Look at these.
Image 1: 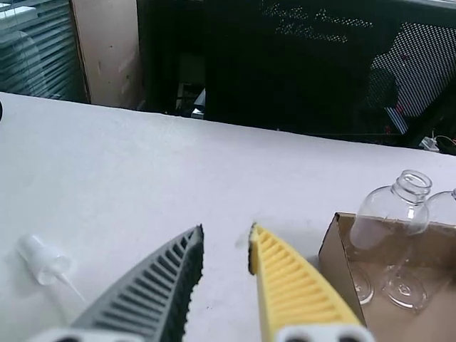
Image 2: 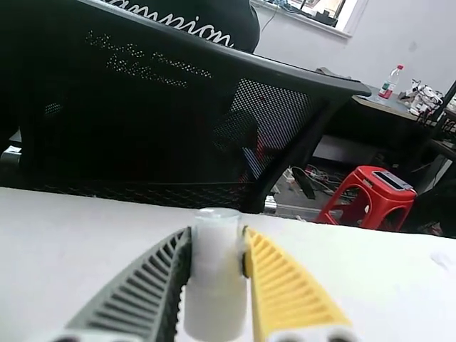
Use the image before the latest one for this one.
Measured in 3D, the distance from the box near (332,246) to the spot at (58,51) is 0.958 metres.
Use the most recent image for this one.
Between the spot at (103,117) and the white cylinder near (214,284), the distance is 0.414 metres.
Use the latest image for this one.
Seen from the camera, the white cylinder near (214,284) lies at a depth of 0.124 metres.
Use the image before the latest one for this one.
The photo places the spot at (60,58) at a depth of 0.933 metres.
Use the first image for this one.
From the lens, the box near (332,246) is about 0.267 metres away.
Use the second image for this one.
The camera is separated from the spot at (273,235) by 0.412 metres.
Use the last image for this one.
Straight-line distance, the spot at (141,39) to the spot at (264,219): 0.266 metres.
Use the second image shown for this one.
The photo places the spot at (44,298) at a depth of 0.256 metres.
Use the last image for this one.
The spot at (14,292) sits 0.254 metres from the camera.
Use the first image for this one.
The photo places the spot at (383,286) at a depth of 0.261 metres.
